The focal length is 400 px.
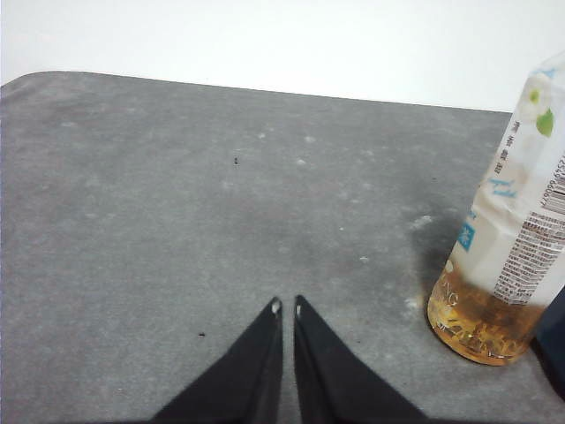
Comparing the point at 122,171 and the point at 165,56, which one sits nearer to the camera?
the point at 122,171

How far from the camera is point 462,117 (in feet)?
2.250

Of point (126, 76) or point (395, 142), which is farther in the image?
point (126, 76)

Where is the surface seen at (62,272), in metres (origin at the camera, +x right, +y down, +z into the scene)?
(-0.161, 0.042, 0.285)

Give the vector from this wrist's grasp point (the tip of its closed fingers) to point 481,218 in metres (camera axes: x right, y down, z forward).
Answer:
(0.098, -0.027, 0.083)

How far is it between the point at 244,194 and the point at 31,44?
49.0 cm

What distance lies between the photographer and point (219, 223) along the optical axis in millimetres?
355

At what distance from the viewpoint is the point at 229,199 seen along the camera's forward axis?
390mm

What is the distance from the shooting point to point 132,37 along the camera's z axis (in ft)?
2.079

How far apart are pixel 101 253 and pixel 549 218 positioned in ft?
0.958

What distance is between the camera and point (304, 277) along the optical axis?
30.8cm

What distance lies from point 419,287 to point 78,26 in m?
0.627

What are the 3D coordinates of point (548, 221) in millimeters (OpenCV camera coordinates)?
(124, 4, 192)

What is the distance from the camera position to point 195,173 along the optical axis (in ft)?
1.393

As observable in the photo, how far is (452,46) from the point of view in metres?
0.664

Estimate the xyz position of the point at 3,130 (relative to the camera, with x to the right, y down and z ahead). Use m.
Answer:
(-0.325, -0.094, 0.458)

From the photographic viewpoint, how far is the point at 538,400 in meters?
0.241

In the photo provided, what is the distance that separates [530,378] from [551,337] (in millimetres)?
41

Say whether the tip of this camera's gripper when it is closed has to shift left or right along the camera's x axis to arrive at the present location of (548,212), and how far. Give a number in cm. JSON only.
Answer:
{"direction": "right", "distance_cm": 12.1}

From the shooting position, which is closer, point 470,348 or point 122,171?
point 470,348

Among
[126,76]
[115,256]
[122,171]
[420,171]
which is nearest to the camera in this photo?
[115,256]

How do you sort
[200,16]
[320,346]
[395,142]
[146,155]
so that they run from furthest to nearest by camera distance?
1. [200,16]
2. [395,142]
3. [146,155]
4. [320,346]

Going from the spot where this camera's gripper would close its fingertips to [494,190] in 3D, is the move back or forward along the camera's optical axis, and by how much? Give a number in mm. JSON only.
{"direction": "forward", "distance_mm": 74}

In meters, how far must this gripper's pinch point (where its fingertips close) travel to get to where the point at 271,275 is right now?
0.185

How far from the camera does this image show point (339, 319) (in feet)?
0.910

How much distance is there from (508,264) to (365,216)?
0.618 ft

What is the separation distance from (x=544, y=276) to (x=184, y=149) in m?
0.379
